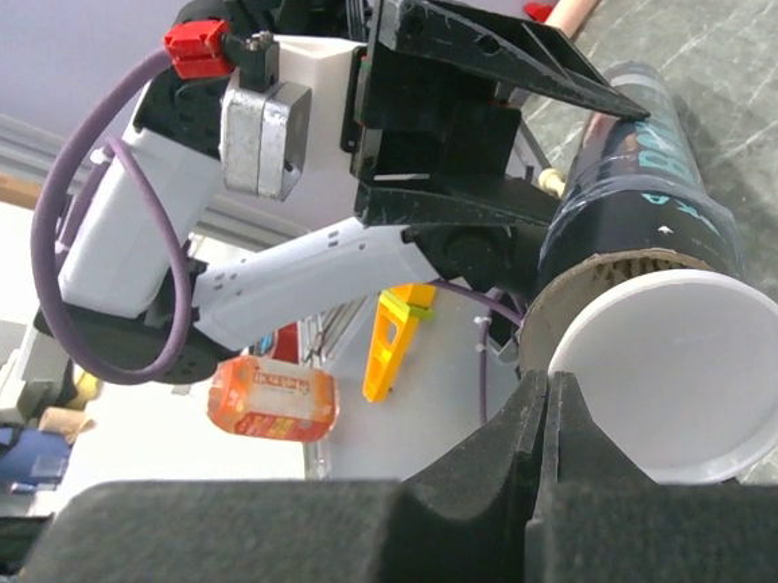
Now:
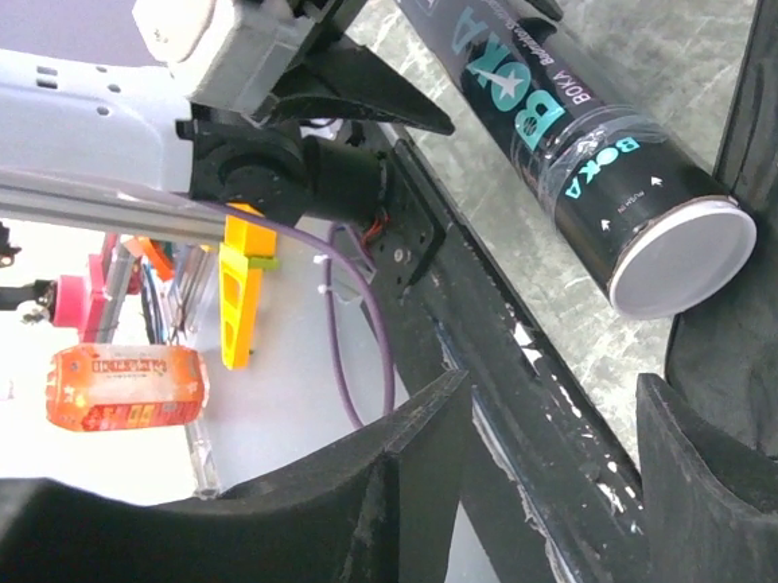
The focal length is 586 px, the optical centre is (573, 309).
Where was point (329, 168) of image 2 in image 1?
[520, 248]
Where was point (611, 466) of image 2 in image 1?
hidden
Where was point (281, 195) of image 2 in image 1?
[487, 265]
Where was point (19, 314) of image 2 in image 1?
hidden
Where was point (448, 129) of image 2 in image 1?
hidden
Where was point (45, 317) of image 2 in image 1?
hidden
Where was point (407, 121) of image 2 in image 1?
hidden
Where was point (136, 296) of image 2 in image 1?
hidden
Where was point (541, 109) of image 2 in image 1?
moved
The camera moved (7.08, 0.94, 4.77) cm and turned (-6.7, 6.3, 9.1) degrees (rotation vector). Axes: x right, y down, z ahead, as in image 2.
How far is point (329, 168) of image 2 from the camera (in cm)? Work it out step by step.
Match in image 1: (520, 248)
Lens distortion: small
Corrected for the turn = (520, 248) rotated by (6.7, -6.3, -9.1) degrees = (438, 191)
Shift in x = 438 - 329 = 109 px
Pixels from centre = 438 - 573 = -135 px
Depth = (focal length · move right - pixels from centre · move ahead) / shift = (586 · 7.08 - (-135) · 4.77) / 109 = (4148.88 - (-643.95)) / 109 = 4792.83 / 109 = 44.0 cm
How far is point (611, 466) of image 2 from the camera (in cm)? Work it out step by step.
Match in image 1: hidden, so can't triangulate
Estimated depth ≈ 31.0 cm
